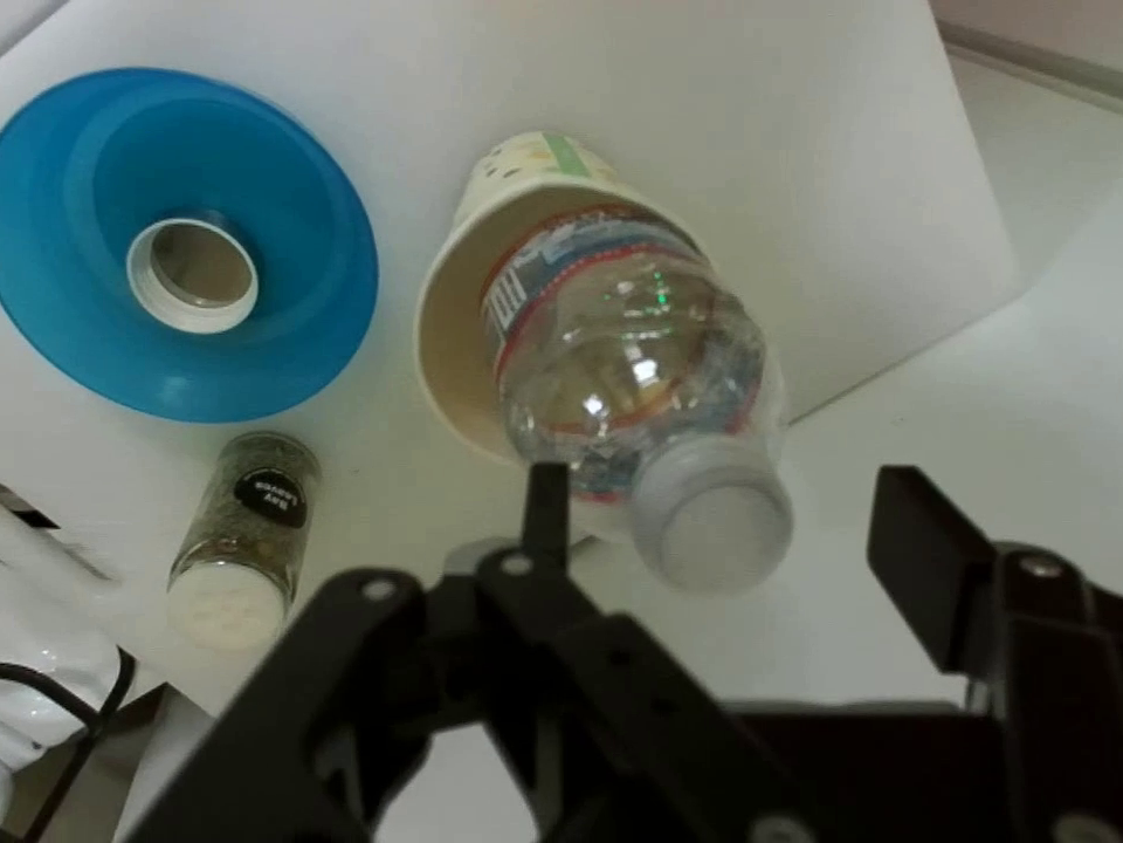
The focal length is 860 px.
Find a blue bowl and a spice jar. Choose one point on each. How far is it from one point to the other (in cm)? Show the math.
Blue bowl: pixel (311, 316), depth ≈ 32.2 cm
Spice jar: pixel (247, 527), depth ≈ 31.0 cm
Offset in the image plane ≈ 8.0 cm
Depth offset = 32.2 − 31.0 = 1.2 cm
Straight-line distance = √(offset in the image plane² + depth offset²) = √(8.0² + 1.2²) = 8.1 cm
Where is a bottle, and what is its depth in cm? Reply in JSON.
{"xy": [615, 334], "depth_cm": 17.9}
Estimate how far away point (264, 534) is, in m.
0.313
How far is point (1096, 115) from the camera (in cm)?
42.2
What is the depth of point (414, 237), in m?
0.325
